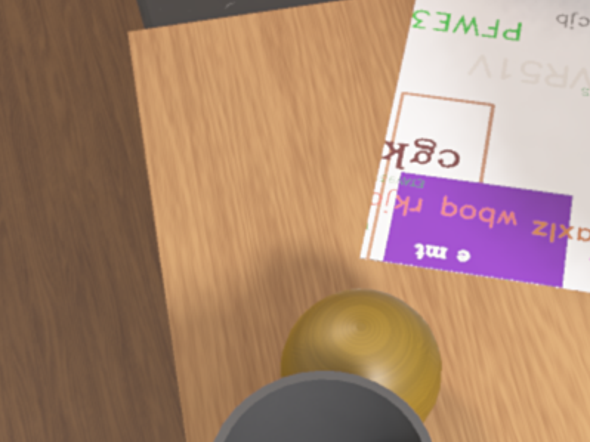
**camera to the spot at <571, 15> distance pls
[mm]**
654 millimeters.

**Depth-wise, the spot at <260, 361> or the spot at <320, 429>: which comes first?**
The spot at <320, 429>.

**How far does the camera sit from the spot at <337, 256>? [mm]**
582 millimeters.

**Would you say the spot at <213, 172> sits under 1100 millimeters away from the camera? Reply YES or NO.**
YES.

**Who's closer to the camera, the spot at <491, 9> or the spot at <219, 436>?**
The spot at <219, 436>.

